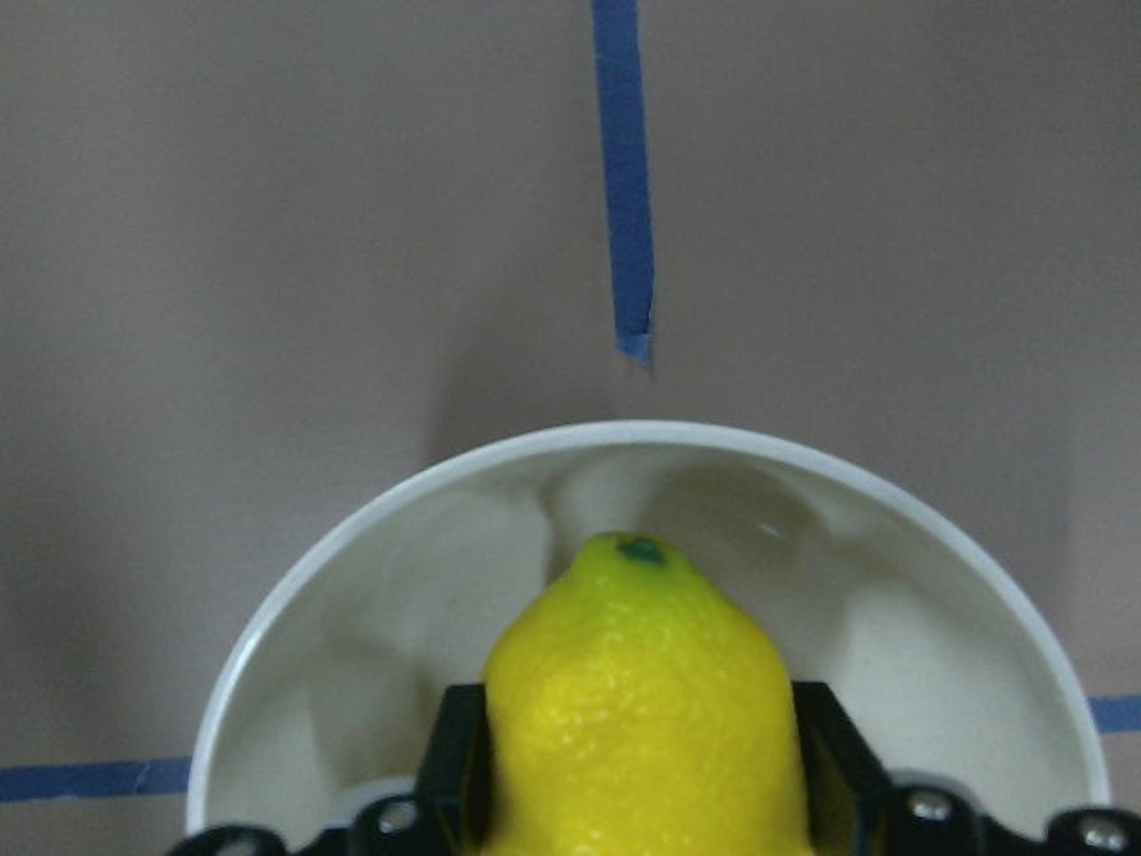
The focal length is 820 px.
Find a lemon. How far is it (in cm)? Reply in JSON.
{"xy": [644, 714], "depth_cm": 13.0}
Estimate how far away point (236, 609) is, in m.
0.207
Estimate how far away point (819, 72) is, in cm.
17.9
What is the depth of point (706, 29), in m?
0.179
